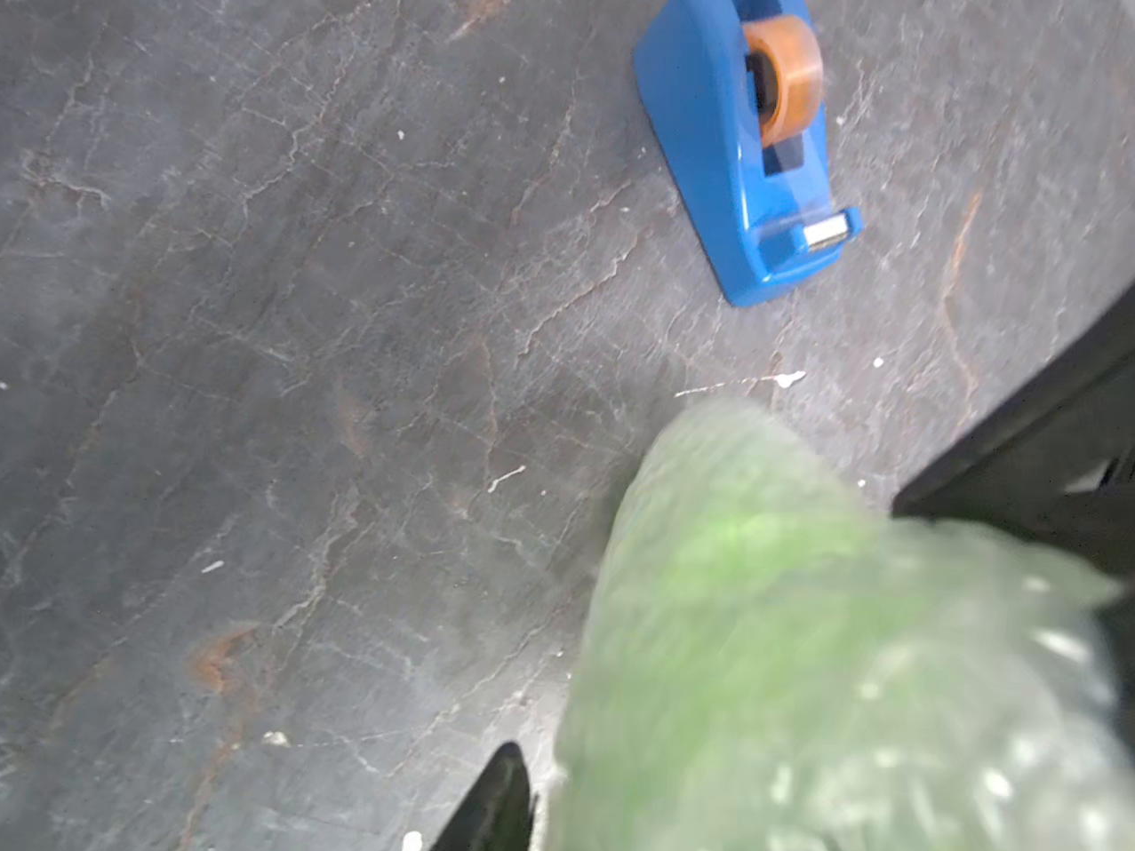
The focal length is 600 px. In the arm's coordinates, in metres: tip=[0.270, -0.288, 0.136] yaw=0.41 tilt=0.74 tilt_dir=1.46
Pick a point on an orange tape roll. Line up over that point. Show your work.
Orange tape roll: pixel (779, 39)
Spot straight below the gripper: (498, 632)
Error right in the picture ~ 0.084 m
Error up in the picture ~ 0.199 m
Picture right, in the arm's axes = (cos(yaw), sin(yaw)) = (cos(0.41), sin(0.41)) = (0.917, 0.399)
Picture up, in the arm's axes = (-sin(yaw), cos(yaw)) = (-0.399, 0.917)
Move = error right * picture right + error up * picture up = 0.084 * (0.917, 0.399) + 0.199 * (-0.399, 0.917) = (-0.002, 0.216) m
New position = tip + move = (0.270, -0.288) + (-0.002, 0.216) = (0.268, -0.072) m
Length of the move = sqrt((-0.002)**2 + 0.216**2) = 0.216 m
Lined up before the move (within 0.02 m)? 0.216 >= 0.02, so no
